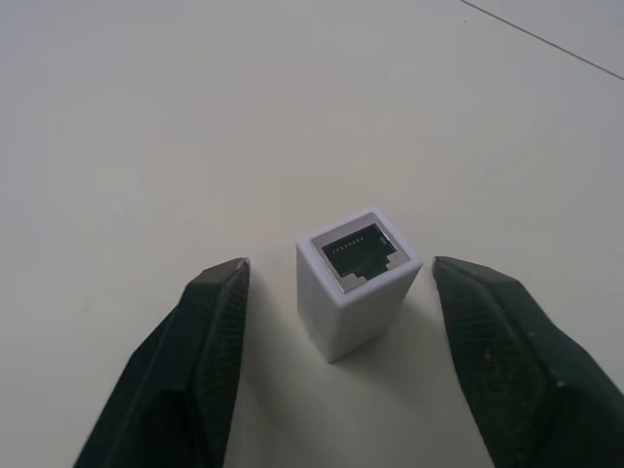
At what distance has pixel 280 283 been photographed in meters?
0.108

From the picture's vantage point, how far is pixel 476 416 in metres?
0.076

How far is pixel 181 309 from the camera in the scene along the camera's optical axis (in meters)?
0.075

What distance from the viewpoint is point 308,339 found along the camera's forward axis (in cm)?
10.0

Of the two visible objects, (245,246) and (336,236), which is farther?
(245,246)

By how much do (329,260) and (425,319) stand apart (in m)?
0.038

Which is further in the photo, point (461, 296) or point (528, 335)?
point (461, 296)

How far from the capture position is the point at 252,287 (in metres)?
0.107

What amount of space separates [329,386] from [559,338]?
5.2 cm

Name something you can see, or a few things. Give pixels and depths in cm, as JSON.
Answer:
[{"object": "white coupler", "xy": [358, 283], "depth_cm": 8.0}]

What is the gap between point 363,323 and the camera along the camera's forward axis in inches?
3.47

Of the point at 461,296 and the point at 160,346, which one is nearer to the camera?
the point at 160,346

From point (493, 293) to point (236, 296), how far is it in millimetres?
56

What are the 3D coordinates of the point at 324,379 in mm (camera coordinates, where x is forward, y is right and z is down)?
(94, 3, 36)

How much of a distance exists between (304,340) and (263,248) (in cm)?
3.0

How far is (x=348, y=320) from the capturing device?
0.278ft

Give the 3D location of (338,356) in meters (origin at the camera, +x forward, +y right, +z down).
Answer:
(0.095, 0.007, 0.030)

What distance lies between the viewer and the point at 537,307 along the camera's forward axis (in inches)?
2.75
